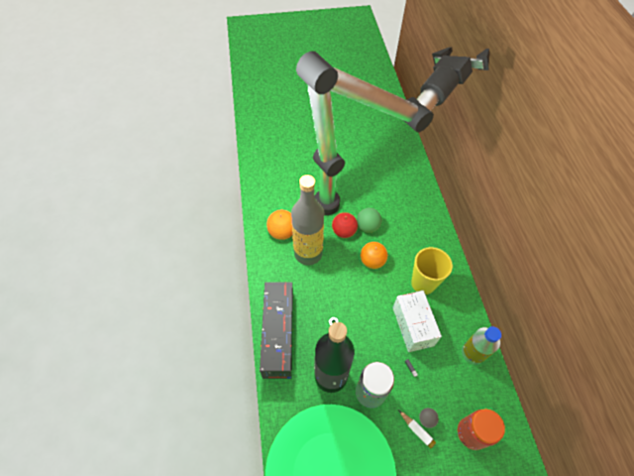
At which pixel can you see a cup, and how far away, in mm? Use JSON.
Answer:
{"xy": [431, 268], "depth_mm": 1104}

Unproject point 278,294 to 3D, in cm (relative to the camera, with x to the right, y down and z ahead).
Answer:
(-8.9, 13.1, 102.6)

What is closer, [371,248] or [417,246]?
[371,248]

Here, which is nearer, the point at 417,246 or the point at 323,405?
the point at 323,405

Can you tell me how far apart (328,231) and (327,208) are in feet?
0.205

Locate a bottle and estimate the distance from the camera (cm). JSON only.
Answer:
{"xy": [307, 224], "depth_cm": 98.1}

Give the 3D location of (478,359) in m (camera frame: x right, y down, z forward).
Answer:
(0.362, 0.271, 0.978)

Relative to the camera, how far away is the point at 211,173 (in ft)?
8.239

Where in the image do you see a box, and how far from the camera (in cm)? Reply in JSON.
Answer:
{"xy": [416, 321], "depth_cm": 99.2}

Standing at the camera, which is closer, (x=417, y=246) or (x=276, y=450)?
(x=276, y=450)

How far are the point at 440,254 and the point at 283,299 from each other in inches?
15.33

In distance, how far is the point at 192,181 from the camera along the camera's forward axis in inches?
97.48

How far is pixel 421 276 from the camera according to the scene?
3.337 ft

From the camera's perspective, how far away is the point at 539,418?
1183 mm

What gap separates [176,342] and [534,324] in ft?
4.906

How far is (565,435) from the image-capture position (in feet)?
3.531

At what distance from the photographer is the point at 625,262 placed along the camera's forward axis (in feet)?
2.686

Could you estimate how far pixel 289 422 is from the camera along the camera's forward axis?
92.8 cm

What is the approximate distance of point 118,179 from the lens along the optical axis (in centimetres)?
247.8

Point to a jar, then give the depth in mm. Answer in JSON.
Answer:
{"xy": [480, 429], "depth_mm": 842}

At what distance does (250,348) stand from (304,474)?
44.41 inches
